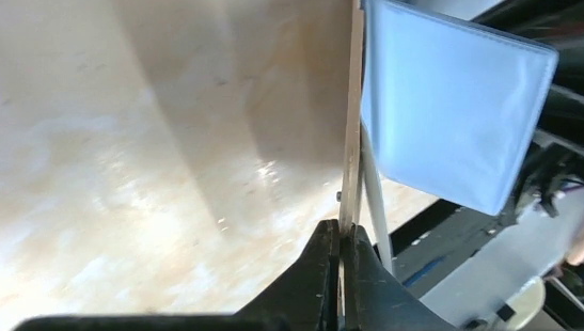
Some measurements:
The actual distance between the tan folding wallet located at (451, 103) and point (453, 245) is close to 0.276 m.
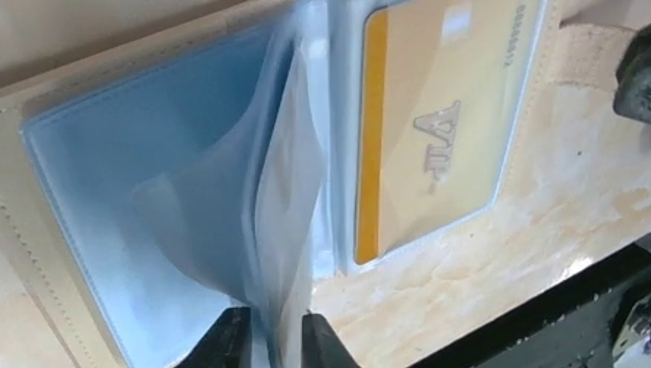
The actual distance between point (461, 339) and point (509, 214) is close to 0.098 m.
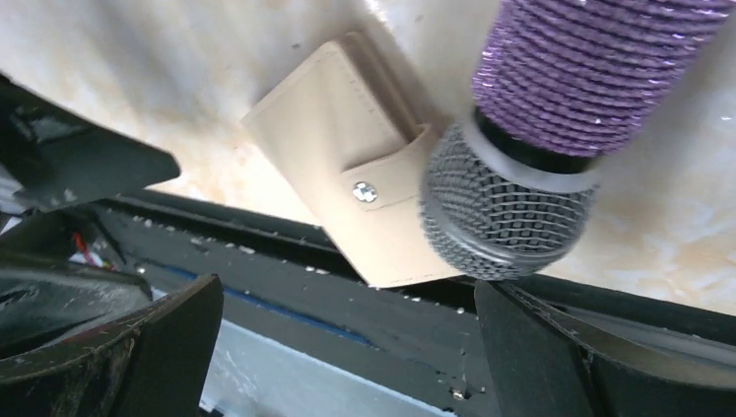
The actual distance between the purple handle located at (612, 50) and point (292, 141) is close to 0.127 m.
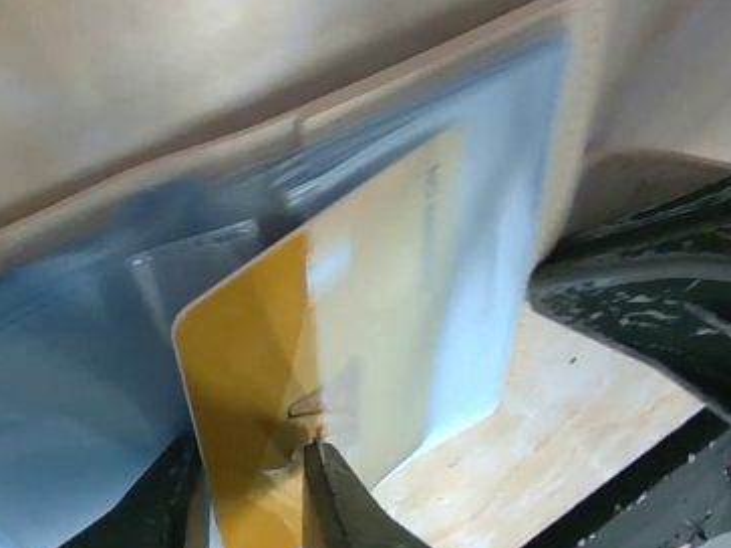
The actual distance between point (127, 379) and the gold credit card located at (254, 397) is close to 0.021 m.
